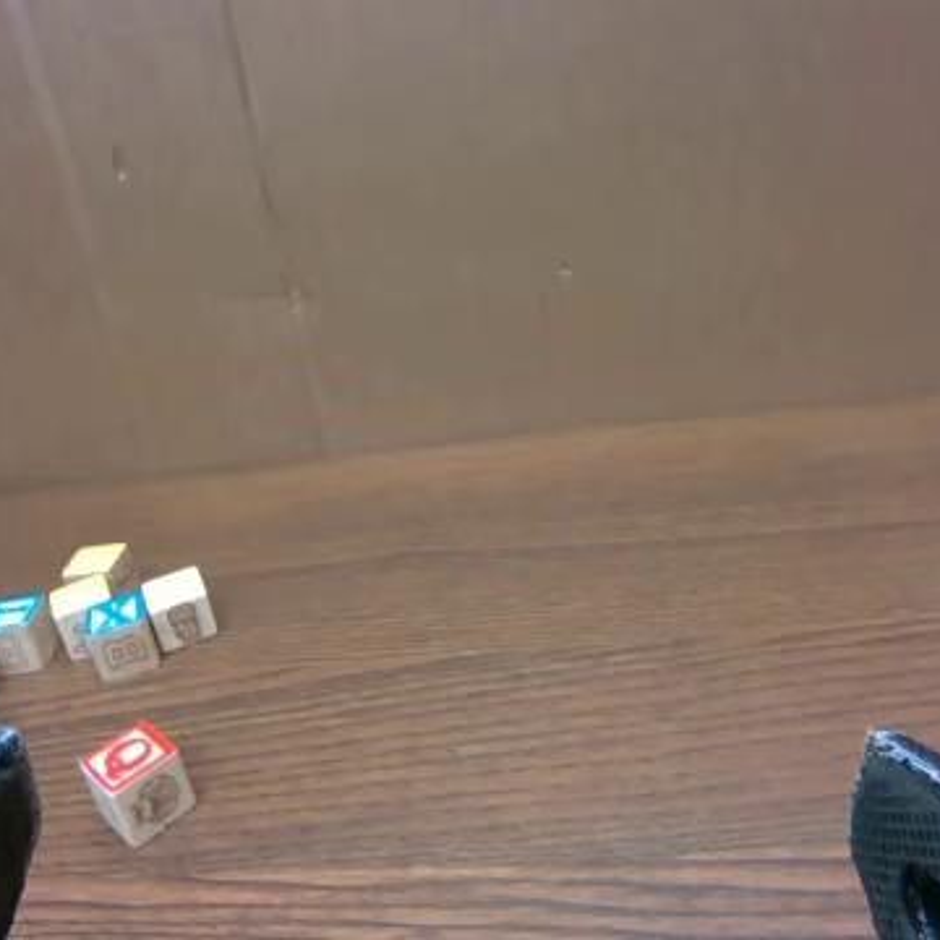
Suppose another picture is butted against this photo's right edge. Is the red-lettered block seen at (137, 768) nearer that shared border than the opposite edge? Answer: no
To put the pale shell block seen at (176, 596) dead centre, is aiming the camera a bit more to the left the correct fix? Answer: yes
